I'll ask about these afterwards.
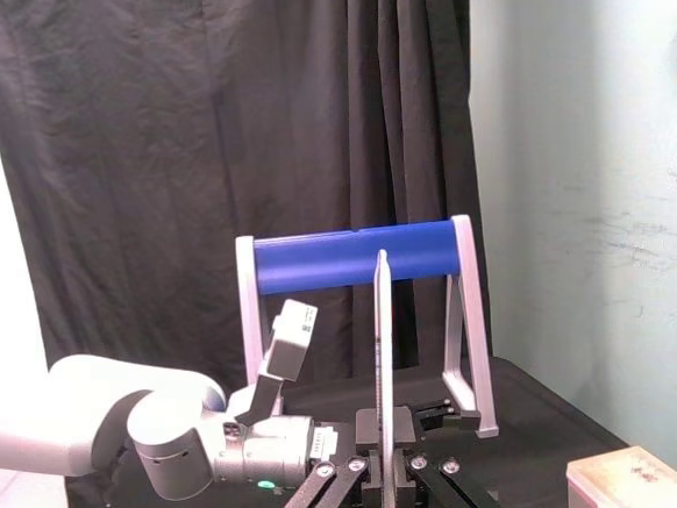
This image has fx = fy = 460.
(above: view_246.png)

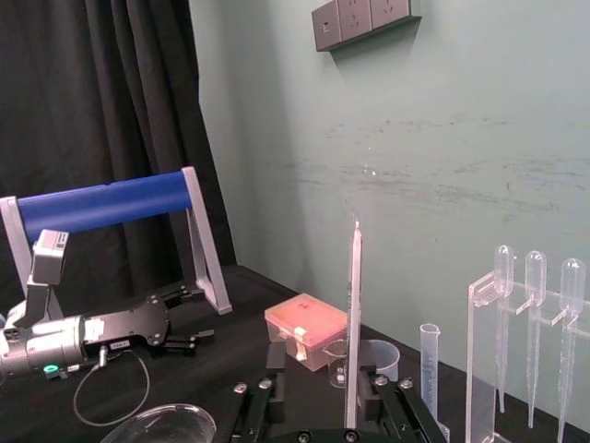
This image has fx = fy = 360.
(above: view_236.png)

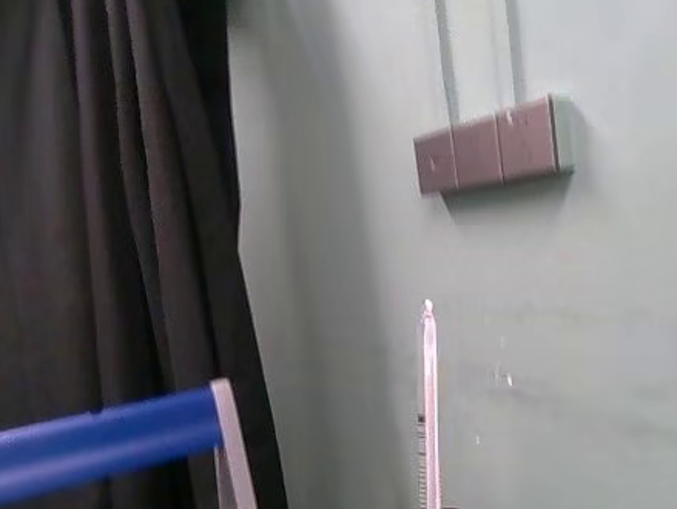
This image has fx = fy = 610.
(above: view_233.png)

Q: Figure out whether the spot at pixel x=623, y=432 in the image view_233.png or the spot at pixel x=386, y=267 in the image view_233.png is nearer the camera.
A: The spot at pixel x=623, y=432 in the image view_233.png is the nearer one.
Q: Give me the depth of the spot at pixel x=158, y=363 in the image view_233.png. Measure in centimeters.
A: It's 119.9 cm away.
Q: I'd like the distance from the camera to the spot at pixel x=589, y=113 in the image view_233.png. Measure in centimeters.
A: 71.6 cm or so.
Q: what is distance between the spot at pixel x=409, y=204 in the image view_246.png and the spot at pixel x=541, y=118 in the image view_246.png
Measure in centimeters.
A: They're about 39.4 cm apart.
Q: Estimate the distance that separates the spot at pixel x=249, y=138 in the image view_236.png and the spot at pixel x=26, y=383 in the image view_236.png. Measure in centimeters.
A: About 92.9 cm.
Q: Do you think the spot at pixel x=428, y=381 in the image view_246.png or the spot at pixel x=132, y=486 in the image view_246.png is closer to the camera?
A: The spot at pixel x=132, y=486 in the image view_246.png is nearer the lens.
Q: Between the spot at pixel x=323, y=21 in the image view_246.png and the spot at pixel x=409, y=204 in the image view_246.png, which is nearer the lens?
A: The closer one is the spot at pixel x=409, y=204 in the image view_246.png.
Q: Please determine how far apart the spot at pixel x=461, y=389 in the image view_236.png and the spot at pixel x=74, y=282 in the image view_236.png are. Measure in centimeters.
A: I get 115.5 cm.
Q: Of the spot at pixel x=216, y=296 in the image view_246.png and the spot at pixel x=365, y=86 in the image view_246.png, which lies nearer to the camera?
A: The closer one is the spot at pixel x=365, y=86 in the image view_246.png.
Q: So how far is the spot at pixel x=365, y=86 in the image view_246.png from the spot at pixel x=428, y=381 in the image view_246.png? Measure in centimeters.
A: Just about 67.8 cm.
